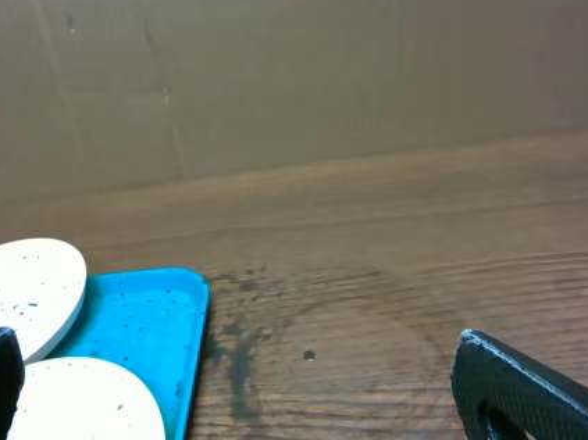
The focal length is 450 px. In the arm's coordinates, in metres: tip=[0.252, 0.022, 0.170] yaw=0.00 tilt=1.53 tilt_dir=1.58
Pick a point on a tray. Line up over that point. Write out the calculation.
Tray: at (138, 328)
Going straight down, the gripper lands: below the picture
Gap right in the picture ≈ -0.116 m
Gap up in the picture ≈ 0.213 m
Picture right, in the arm's axes = (cos(yaw), sin(yaw)) = (cos(0.00), sin(0.00)) = (1.000, 0.000)
Picture up, in the arm's axes = (-sin(yaw), cos(yaw)) = (0.000, 1.000)
Move = gap right × picture right + gap up × picture up = -0.116 × (1.000, 0.000) + 0.213 × (0.000, 1.000) = (-0.116, 0.213) m
Goal = tip + move = (0.252, 0.022) + (-0.116, 0.213) = (0.136, 0.235) m
Distance to move = √((-0.116)² + 0.213²) = 0.243 m
Already lined up (within 0.02 m)? 0.243 ≥ 0.02, so no
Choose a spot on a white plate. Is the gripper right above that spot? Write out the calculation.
White plate: at (14, 288)
Going straight down, the gripper lands: below the picture
Gap right in the picture ≈ -0.251 m
Gap up in the picture ≈ 0.276 m
Picture right, in the arm's axes = (cos(yaw), sin(yaw)) = (cos(0.00), sin(0.00)) = (1.000, 0.000)
Picture up, in the arm's axes = (-sin(yaw), cos(yaw)) = (0.000, 1.000)
Move = gap right × picture right + gap up × picture up = -0.251 × (1.000, 0.000) + 0.276 × (0.000, 1.000) = (-0.251, 0.276) m
Goal = tip + move = (0.252, 0.022) + (-0.251, 0.276) = (0.001, 0.298) m
Distance to move = √((-0.251)² + 0.276²) = 0.373 m
Lined up (within 0.02 m)? 0.373 ≥ 0.02, so no
